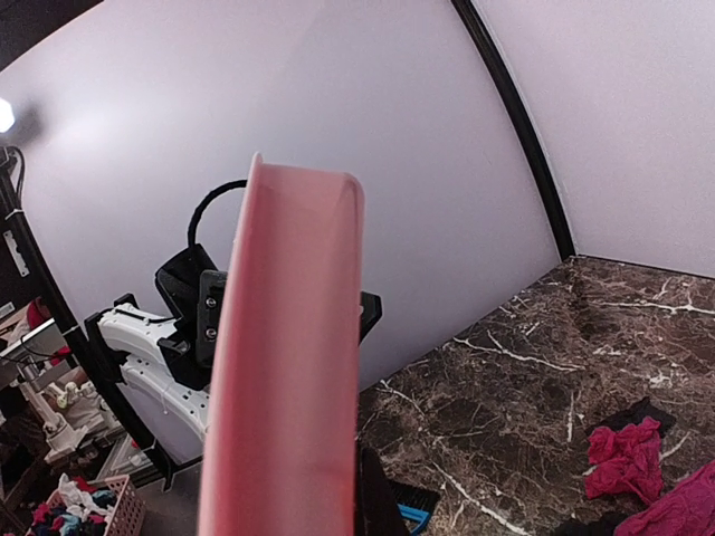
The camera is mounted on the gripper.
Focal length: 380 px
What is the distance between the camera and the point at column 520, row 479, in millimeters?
79 mm
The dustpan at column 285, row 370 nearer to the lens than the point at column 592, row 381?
Yes
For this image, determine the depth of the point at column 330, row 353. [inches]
3.2 in
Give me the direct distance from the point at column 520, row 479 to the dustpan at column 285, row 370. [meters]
0.064 m
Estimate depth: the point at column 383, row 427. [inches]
22.2 in
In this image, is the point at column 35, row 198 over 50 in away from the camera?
No
